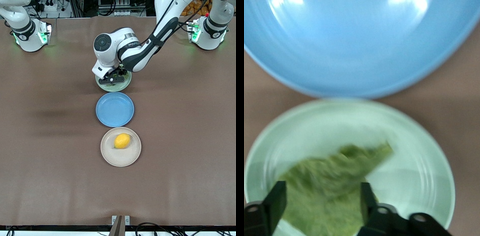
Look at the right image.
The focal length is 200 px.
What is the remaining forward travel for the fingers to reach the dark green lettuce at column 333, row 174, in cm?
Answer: about 2.4 cm
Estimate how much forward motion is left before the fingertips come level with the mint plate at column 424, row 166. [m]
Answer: about 0.020 m
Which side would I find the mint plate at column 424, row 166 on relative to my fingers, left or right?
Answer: right
